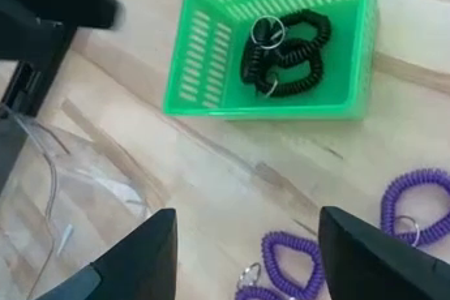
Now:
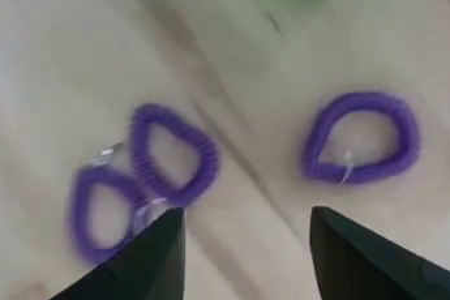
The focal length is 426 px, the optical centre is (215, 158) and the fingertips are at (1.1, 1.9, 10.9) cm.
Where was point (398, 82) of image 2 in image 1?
[433, 157]
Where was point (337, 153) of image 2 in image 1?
[410, 223]
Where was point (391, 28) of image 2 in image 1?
[410, 125]
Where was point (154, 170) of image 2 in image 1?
[285, 277]
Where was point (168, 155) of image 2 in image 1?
[291, 264]
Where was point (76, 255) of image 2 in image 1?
out of view
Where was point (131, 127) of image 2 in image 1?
[262, 251]
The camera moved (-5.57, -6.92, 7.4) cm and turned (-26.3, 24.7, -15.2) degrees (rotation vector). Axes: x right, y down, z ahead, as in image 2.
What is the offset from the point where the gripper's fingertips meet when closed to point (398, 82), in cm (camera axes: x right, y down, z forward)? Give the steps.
Match in image 1: (433, 157)
Lens distortion: small
Without the rotation = (433, 157) rotated by (26.3, -24.7, 15.2) degrees = (260, -7)
Disparity in x = 260 - 398 = -138 px
Pixels from centre = 260 - 215 = 45 px
Depth = (focal length * move right - pixels from centre * move ahead) / disparity = (426 * (-5.57) - 45 * 7.4) / (-138) = (-2372.82 - 333) / (-138) = -2705.82 / (-138) = 19.6 cm
Right of the camera = (x - centre x) * depth / focal length = (398 - 215) * 19.6 / 426 = 8.4 cm
Down from the camera = (y - centre y) * depth / focal length = (82 - 158) * 19.6 / 426 = -3.5 cm
Offset = (right, down, depth) - fingertips = (8.4, -3.5, 19.6) - (1.1, 1.9, 10.9) = (7.3, -5.4, 8.7) cm
Between the fingers? no
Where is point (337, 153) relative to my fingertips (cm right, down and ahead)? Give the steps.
Match in image 1: (410, 223)
Lens distortion: small
Without the rotation = (410, 223) rotated by (26.3, -24.7, 15.2) degrees = (219, 48)
Disparity in x = 219 - 337 = -118 px
Pixels from centre = 219 - 215 = 4 px
Depth = (focal length * move right - pixels from centre * move ahead) / disparity = (426 * (-5.57) - 4 * 7.4) / (-118) = (-2372.82 - 29.6) / (-118) = -2402.42 / (-118) = 20.4 cm
Right of the camera = (x - centre x) * depth / focal length = (337 - 215) * 20.4 / 426 = 5.8 cm
Down from the camera = (y - centre y) * depth / focal length = (153 - 158) * 20.4 / 426 = -0.2 cm
Offset = (right, down, depth) - fingertips = (5.8, -0.2, 20.4) - (1.1, 1.9, 10.9) = (4.7, -2.1, 9.5) cm
Between the fingers? no
